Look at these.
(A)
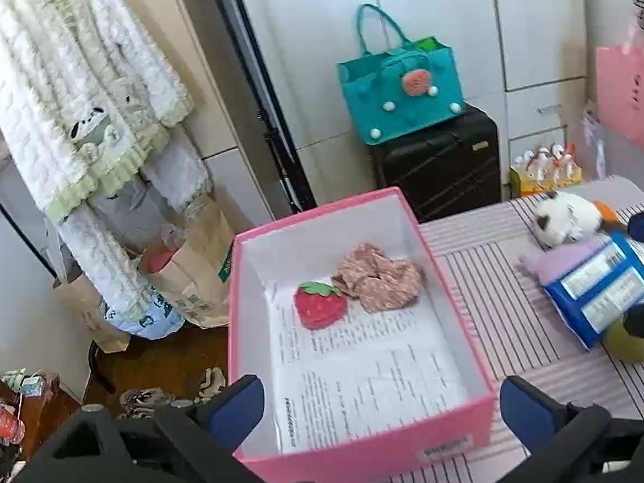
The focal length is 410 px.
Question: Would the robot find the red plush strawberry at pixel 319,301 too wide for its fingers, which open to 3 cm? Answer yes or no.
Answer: yes

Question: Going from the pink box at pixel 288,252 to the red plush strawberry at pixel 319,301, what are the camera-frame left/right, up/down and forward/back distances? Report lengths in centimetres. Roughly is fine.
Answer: right by 4 cm, down by 6 cm and back by 3 cm

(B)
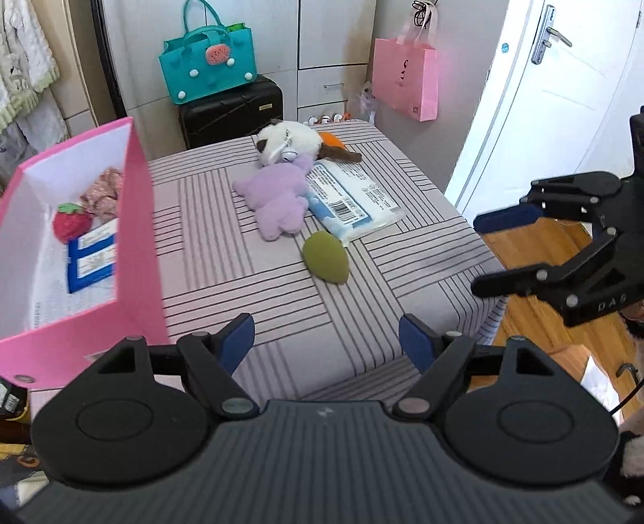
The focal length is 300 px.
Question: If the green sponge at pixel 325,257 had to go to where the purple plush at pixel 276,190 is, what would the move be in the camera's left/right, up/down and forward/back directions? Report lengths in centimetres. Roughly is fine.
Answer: left by 6 cm, up by 8 cm and forward by 5 cm

